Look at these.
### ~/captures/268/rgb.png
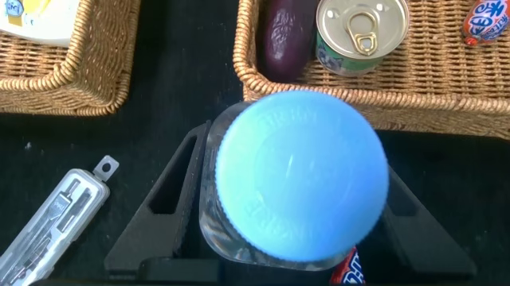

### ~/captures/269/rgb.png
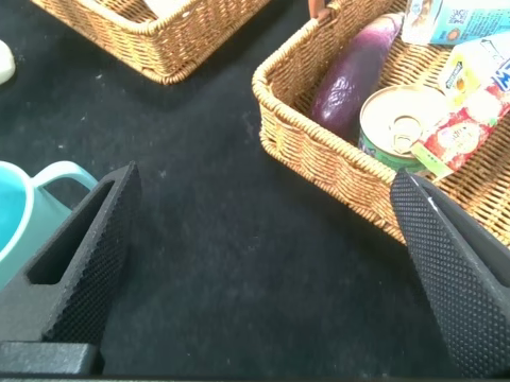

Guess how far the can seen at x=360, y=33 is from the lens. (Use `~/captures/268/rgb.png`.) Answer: 0.190 metres
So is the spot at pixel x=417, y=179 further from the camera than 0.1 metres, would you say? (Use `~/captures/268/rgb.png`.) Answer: yes
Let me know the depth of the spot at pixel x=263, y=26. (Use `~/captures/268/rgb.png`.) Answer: 0.202 metres
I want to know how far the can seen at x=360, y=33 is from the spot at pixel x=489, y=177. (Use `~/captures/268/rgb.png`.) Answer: 0.156 metres
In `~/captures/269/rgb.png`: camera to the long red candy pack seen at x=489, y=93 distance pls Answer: 0.223 metres
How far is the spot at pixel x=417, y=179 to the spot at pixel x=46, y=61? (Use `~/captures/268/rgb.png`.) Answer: 0.344 metres
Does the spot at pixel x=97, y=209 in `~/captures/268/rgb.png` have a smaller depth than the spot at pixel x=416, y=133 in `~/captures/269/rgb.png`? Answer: yes
